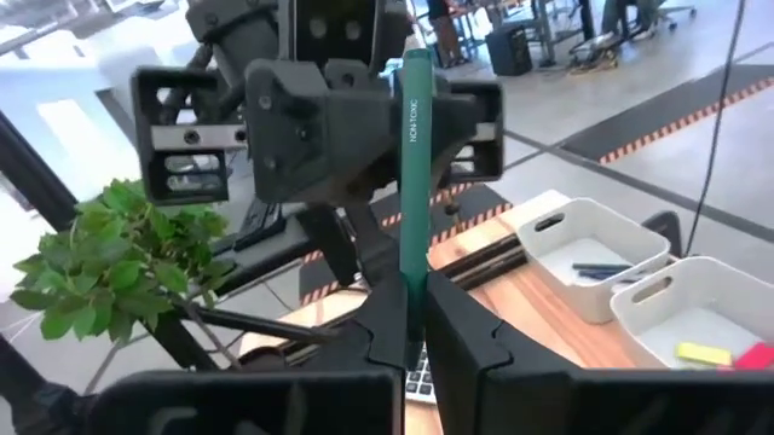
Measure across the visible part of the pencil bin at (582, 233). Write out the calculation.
True size ~ 15.6 cm
Opposite edges: (551, 287), (621, 215)
Size in pixels = sqrt((621 - 551)**2 + (287 - 215)**2) = 100 px
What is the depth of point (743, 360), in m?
0.432
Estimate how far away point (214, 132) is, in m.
0.170
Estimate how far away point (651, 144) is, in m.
2.497
